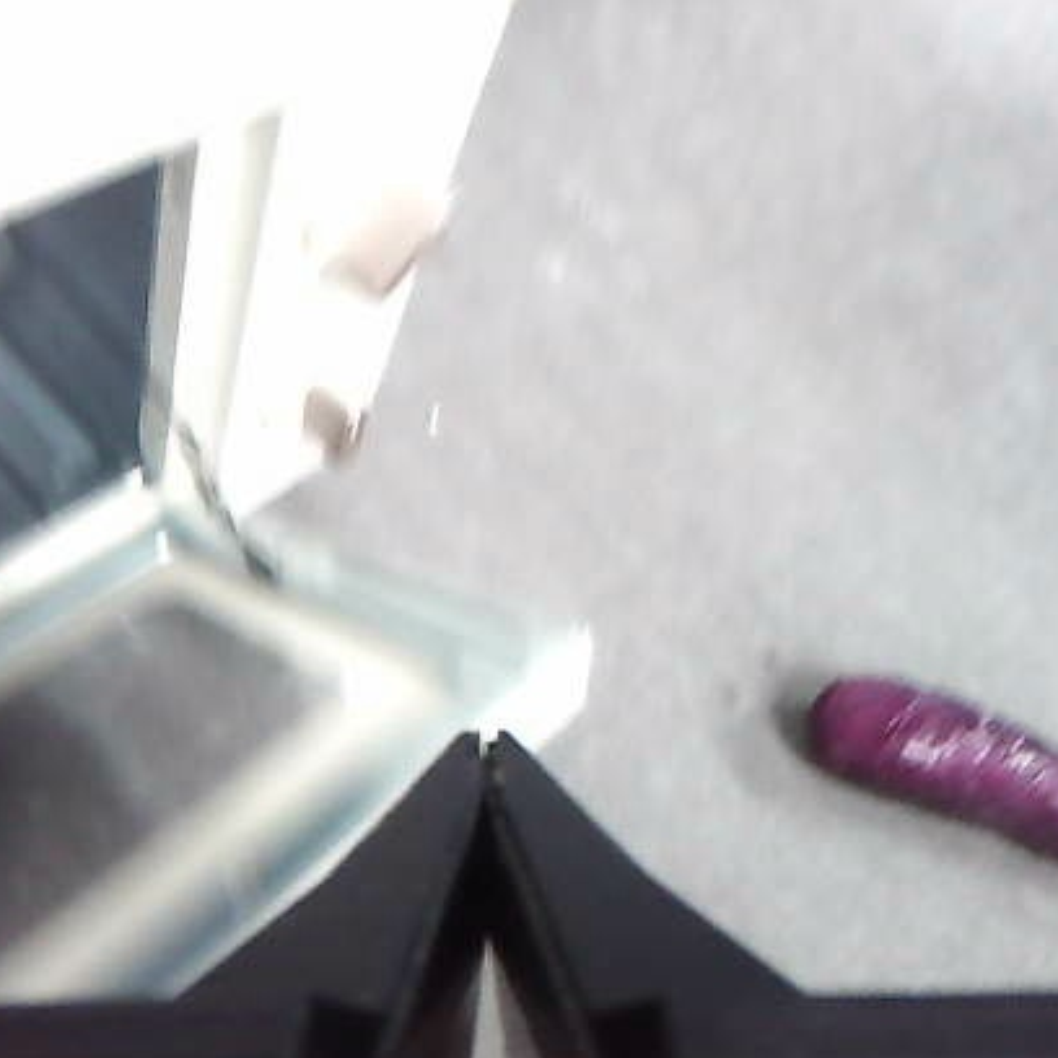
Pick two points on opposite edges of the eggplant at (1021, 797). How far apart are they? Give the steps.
Real size ≈ 3.6 cm
Edge pixels: (1006, 836), (1044, 743)
Apparent size = √((1044 - 1006)² + (836 - 743)²) = 100 px
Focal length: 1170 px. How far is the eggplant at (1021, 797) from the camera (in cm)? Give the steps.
Depth = focal length × real size / apparent size = 1170 × 3.6 / 100 = 42.1 cm
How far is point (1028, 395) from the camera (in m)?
0.56
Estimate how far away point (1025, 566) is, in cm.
50.7
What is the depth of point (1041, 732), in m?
0.47
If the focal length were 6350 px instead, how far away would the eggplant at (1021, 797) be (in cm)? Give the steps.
Depth = focal length × real size / apparent size = 6350 × 3.6 / 100 = 228.6 cm
